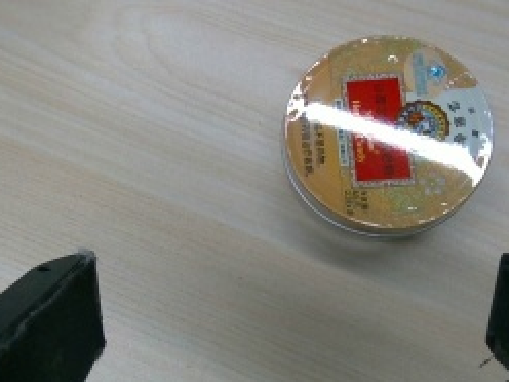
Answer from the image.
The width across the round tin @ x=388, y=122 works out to 7 cm.
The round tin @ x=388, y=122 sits 15 cm from the camera.
